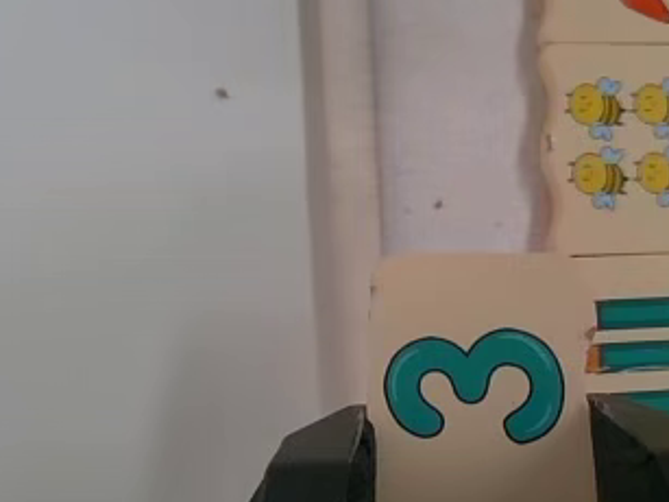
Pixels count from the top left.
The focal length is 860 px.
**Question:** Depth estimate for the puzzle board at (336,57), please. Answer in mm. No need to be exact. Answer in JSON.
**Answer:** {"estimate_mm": 145}

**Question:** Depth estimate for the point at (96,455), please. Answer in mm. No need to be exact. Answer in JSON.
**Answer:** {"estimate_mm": 136}

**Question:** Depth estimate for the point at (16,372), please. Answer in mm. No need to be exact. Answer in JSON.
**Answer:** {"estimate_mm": 136}

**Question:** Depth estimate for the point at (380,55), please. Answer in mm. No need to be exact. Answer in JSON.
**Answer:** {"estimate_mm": 145}

